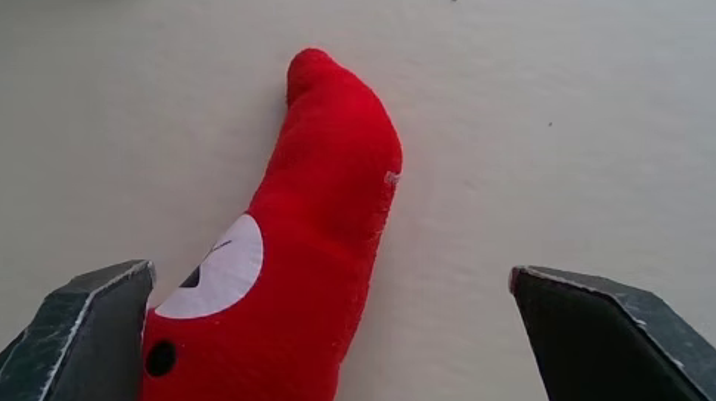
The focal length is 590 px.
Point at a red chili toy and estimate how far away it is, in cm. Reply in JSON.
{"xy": [267, 351], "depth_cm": 11.0}
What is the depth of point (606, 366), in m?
0.08
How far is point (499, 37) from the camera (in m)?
0.15
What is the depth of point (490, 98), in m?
0.15
